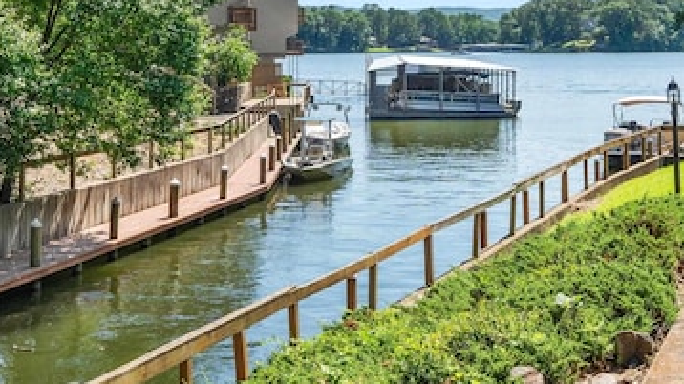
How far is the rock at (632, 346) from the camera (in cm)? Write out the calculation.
Edge pixels: (614, 348), (656, 348)
Actual size: about 33.4 cm
Size in the image = 656 - 614 = 42 px
Focal length: about 1020 px
Distance from the camera = focal length * actual size / size in the image = 1020 * 33.4 / 42 = 811.1 cm
